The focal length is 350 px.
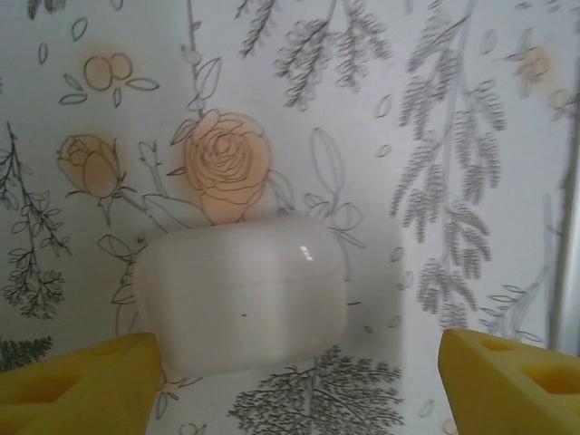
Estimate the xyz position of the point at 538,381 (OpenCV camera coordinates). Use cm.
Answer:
(4.8, 3.2, 6.8)

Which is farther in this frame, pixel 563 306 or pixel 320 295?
pixel 563 306

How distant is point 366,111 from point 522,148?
5.4 centimetres

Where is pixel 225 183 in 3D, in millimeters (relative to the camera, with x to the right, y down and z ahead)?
(-21, -10, 107)

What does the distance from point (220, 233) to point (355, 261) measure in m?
0.046

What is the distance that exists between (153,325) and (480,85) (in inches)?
4.80

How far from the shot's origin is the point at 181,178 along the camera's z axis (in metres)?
0.106

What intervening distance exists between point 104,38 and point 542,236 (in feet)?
0.497

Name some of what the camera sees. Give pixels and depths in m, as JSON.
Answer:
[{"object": "charging case", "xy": [240, 294], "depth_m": 0.094}, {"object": "floral table covering", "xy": [471, 136], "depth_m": 0.111}]

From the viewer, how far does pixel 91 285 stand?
0.362 ft

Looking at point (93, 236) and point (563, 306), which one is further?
point (563, 306)

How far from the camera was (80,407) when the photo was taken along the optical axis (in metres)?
0.061

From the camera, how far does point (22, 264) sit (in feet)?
0.351

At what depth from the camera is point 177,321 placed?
9.5cm

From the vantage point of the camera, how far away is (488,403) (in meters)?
0.070

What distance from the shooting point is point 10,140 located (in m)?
0.099

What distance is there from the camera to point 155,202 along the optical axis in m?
0.107

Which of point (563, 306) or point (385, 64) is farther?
point (563, 306)
